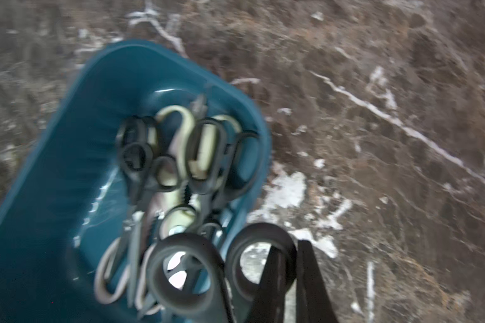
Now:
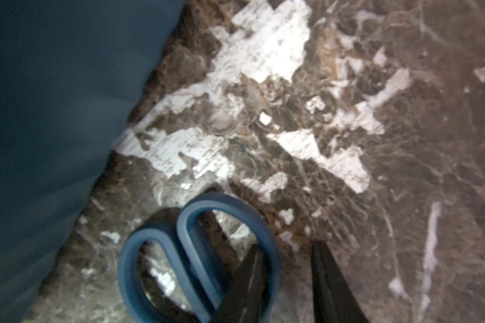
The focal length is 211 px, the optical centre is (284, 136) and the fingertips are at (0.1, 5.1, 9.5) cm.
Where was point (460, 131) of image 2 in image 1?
[377, 226]
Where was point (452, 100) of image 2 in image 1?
[372, 212]
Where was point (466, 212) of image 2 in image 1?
[386, 267]
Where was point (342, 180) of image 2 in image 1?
[324, 252]
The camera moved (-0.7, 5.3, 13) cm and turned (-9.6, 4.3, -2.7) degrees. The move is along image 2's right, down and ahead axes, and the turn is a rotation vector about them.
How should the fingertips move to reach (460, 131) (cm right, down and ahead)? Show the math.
In image 1: (377, 226)
Lens distortion: small
With the camera's turn undone = (377, 226) rotated by (9.6, -4.3, 2.7) degrees = (351, 188)
Parallax in x = 351 - 460 = -109 px
Pixels from centre = 351 - 284 = 67 px
Depth = (focal length · move right - pixels from centre · move ahead) / parallax = (211 · (-0.7) - 67 · 13) / (-109) = (-147.7 - 871) / (-109) = -1018.7 / (-109) = 9.3 cm
Right of the camera = (x - centre x) · depth / focal length = (460 - 284) · 9.3 / 211 = 7.8 cm
Down from the camera = (y - centre y) · depth / focal length = (131 - 136) · 9.3 / 211 = -0.2 cm
From the fingertips = (right, down, depth) - fingertips = (7.8, -0.2, 9.3) - (0.1, 5.1, 9.5) = (7.7, -5.3, -0.2) cm
Is that point where the fingertips would close? no
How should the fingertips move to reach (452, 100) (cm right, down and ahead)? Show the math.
In image 1: (372, 212)
Lens distortion: small
With the camera's turn undone = (372, 212) rotated by (9.6, -4.3, 2.7) degrees = (348, 176)
Parallax in x = 348 - 452 = -104 px
Pixels from centre = 348 - 284 = 64 px
Depth = (focal length · move right - pixels from centre · move ahead) / parallax = (211 · (-0.7) - 64 · 13) / (-104) = (-147.7 - 832) / (-104) = -979.7 / (-104) = 9.4 cm
Right of the camera = (x - centre x) · depth / focal length = (452 - 284) · 9.4 / 211 = 7.5 cm
Down from the camera = (y - centre y) · depth / focal length = (100 - 136) · 9.4 / 211 = -1.6 cm
From the fingertips = (right, down, depth) - fingertips = (7.5, -1.6, 9.4) - (0.1, 5.1, 9.5) = (7.4, -6.7, -0.1) cm
Is that point where the fingertips would close? no
